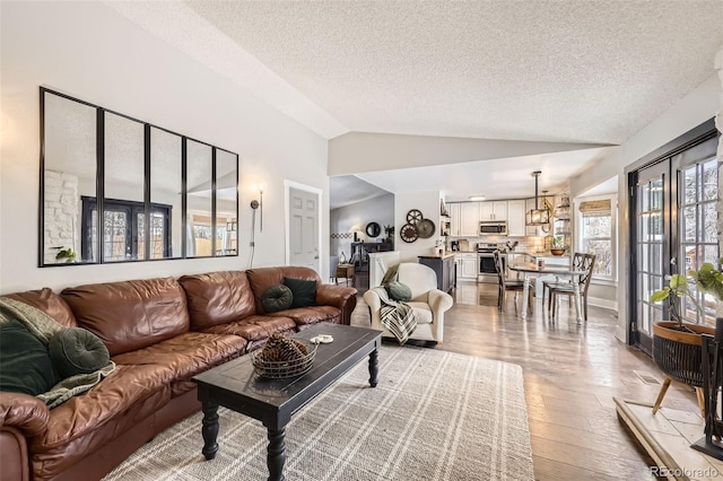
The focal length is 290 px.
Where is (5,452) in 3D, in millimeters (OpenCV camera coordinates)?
(-1285, 763, 1059)

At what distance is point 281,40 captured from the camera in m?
2.45

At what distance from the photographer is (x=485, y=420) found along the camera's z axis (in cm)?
193

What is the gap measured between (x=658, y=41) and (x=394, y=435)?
2.86 meters

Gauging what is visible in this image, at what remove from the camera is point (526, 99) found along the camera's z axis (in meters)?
2.79

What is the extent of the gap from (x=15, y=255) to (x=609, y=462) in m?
3.70

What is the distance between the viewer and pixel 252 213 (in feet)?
12.3

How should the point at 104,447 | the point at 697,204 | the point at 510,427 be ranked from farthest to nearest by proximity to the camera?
the point at 697,204, the point at 510,427, the point at 104,447

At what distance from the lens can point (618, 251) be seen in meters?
3.76

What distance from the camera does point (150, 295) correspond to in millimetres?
2332

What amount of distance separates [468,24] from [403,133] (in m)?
2.62

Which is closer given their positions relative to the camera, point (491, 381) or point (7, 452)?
point (7, 452)

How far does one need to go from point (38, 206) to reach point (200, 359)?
4.92 feet

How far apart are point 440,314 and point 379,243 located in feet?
19.1

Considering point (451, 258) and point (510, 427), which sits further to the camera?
point (451, 258)

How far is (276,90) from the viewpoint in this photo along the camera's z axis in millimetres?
3637

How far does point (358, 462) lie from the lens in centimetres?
156

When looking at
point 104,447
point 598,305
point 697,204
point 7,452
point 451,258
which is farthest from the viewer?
point 451,258

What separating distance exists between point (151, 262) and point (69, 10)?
1933 millimetres

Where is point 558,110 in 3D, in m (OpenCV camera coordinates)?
(1.92, -1.27, 2.86)

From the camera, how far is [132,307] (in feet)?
7.10

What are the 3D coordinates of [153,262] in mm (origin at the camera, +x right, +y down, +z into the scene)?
(-1878, 198, 2646)

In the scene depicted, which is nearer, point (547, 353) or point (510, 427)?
point (510, 427)
